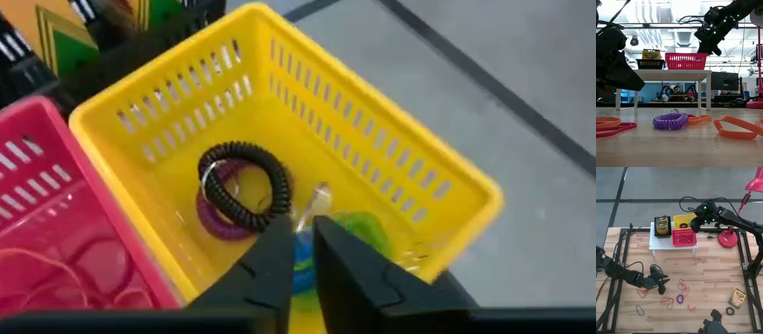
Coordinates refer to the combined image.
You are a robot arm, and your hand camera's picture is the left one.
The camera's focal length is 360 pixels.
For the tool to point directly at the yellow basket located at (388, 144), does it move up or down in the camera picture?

Up

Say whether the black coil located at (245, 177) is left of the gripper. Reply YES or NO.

YES

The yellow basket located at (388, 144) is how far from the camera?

16.7 cm

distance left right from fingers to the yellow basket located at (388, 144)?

4.2 cm to the right

